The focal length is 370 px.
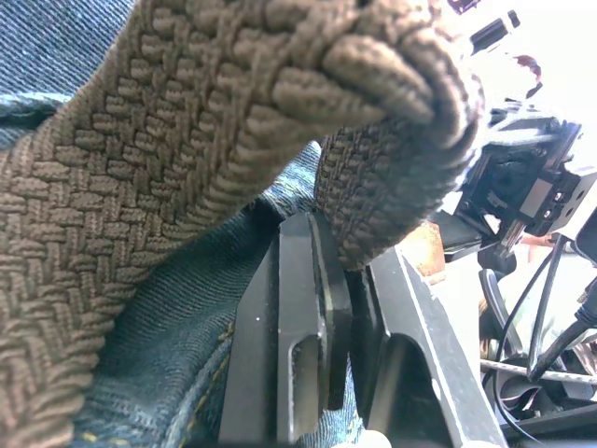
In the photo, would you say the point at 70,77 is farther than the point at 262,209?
No

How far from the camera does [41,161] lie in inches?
2.57

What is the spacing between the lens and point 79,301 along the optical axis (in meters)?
0.07

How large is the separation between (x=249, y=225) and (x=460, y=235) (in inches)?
5.22

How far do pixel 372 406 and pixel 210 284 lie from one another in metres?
0.05

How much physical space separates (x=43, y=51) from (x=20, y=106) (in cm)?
1.6

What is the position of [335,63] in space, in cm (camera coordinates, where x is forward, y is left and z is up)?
(5.2, -0.6, 2.3)

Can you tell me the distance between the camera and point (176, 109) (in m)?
0.06

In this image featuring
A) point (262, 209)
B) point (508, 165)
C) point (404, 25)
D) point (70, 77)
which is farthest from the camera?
point (508, 165)

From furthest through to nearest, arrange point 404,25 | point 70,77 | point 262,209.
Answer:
point 262,209 > point 70,77 > point 404,25

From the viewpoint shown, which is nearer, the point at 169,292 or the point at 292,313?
the point at 292,313

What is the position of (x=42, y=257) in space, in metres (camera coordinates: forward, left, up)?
(0.063, 0.044, -0.006)

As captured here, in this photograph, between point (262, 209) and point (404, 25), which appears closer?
point (404, 25)

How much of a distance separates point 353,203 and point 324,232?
0.01 metres

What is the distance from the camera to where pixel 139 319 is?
8.0 cm

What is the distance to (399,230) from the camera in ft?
0.21

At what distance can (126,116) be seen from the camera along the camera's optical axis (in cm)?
6.5

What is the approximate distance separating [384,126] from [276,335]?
3.9cm

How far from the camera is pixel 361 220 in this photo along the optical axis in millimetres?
67

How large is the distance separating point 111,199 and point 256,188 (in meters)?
0.03

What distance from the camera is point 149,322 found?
3.20 inches

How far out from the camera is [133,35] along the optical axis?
60 mm

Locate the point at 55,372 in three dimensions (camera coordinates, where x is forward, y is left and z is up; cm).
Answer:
(6.1, 4.0, -2.5)
